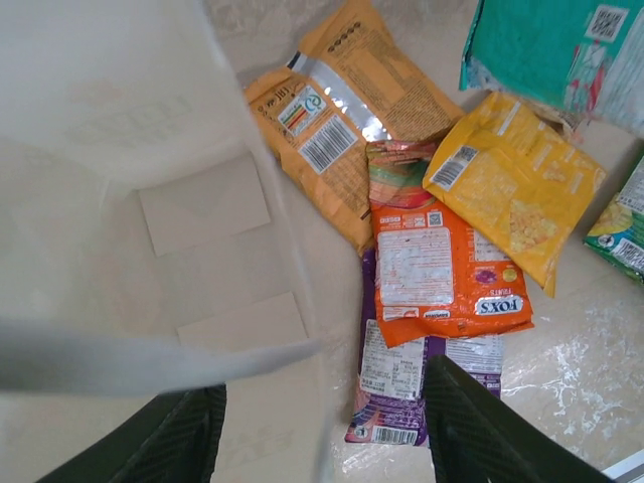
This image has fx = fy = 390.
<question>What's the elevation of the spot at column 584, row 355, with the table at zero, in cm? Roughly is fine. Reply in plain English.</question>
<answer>Measured up from the table, the spot at column 584, row 355 is at 0 cm.</answer>
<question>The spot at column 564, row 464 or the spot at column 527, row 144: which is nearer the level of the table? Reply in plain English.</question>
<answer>The one that's lower is the spot at column 527, row 144.</answer>
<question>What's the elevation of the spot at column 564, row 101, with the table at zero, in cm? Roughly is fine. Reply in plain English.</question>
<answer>The spot at column 564, row 101 is 17 cm above the table.</answer>
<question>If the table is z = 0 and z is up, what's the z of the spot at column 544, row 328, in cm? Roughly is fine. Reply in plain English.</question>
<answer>Measured up from the table, the spot at column 544, row 328 is at 0 cm.</answer>
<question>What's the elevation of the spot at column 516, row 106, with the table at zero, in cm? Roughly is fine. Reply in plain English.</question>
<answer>Measured up from the table, the spot at column 516, row 106 is at 2 cm.</answer>
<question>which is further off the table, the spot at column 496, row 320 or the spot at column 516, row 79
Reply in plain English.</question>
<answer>Of the spot at column 496, row 320 and the spot at column 516, row 79, the spot at column 516, row 79 is higher.</answer>
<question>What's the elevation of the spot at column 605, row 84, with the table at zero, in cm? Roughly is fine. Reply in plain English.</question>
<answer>Relative to the table, the height of the spot at column 605, row 84 is 19 cm.</answer>
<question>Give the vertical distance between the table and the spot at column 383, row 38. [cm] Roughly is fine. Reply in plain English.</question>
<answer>Relative to the table, the height of the spot at column 383, row 38 is 4 cm.</answer>
